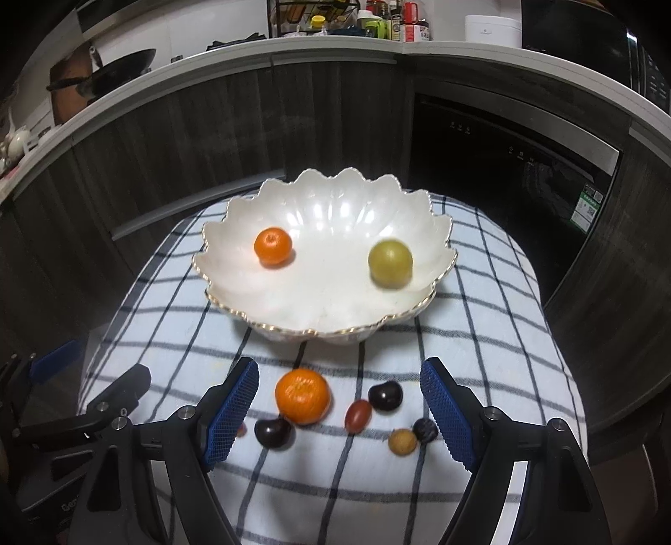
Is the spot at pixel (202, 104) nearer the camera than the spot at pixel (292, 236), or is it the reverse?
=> The spot at pixel (292, 236).
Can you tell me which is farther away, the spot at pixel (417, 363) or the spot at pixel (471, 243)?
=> The spot at pixel (471, 243).
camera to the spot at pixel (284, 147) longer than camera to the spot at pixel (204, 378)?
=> Yes.
